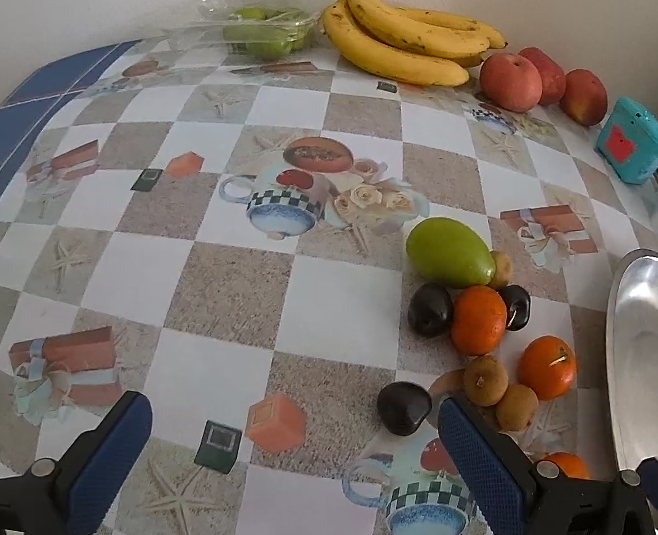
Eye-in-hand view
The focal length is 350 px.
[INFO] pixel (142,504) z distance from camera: 13 cm
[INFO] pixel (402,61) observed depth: 31 cm
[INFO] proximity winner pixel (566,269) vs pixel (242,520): pixel (242,520)
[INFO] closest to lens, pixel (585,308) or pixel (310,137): pixel (585,308)
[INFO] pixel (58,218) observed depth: 21 cm
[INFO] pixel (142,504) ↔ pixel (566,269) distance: 32 cm
